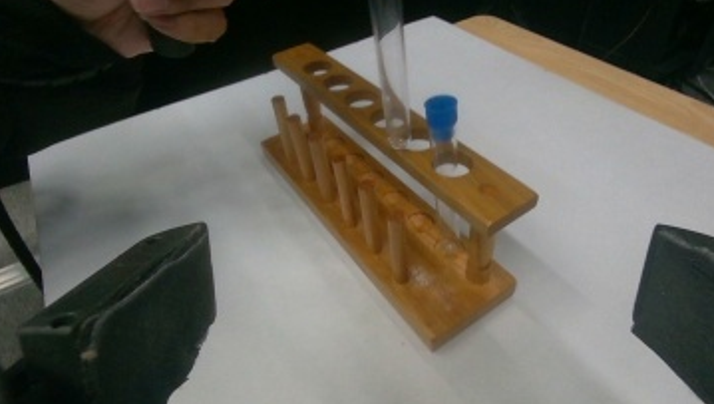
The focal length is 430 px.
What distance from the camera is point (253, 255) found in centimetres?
31.6

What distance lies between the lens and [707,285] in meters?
0.068

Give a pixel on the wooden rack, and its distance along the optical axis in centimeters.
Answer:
(396,223), 23.4 centimeters

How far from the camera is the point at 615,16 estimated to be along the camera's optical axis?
1.304m

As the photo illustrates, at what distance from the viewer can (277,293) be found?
289 millimetres

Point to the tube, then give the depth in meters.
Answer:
(390, 66), 0.218 meters

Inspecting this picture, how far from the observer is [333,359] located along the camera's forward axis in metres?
0.251

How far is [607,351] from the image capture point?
0.234 m

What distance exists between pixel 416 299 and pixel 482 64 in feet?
1.099

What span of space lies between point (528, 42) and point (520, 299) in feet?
1.374

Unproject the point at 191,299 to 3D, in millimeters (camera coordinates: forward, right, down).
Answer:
(82, -31, 18)

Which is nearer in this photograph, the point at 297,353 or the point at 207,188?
the point at 297,353

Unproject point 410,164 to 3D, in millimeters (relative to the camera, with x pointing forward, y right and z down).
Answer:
(239, 30, -21)

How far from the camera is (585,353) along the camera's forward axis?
23.5cm

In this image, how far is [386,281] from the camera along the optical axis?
26.9 centimetres

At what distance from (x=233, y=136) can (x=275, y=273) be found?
0.185 metres

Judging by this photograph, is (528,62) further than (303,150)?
Yes

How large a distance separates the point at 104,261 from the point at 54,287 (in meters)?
0.035

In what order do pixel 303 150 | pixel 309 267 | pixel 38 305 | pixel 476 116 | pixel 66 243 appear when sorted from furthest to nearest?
pixel 38 305 → pixel 476 116 → pixel 66 243 → pixel 303 150 → pixel 309 267
